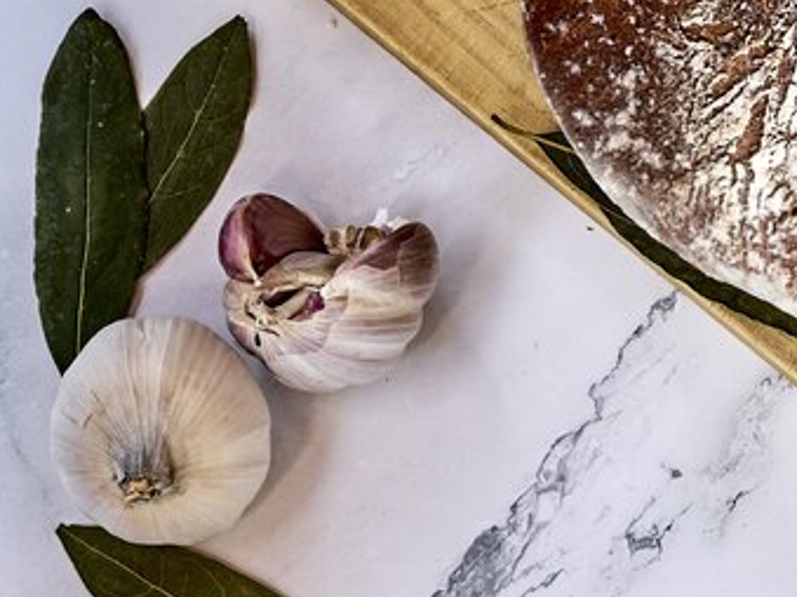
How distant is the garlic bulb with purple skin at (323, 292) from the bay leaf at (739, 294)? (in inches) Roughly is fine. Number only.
4
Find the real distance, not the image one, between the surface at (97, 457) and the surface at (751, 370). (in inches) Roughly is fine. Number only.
6
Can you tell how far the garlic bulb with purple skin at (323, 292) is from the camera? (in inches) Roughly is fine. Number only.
27
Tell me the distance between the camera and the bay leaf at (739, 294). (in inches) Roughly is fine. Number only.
26
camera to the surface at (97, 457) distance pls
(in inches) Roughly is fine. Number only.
27
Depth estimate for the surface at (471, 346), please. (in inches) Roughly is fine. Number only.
28
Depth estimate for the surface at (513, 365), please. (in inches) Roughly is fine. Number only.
28
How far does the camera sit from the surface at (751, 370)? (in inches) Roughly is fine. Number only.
28
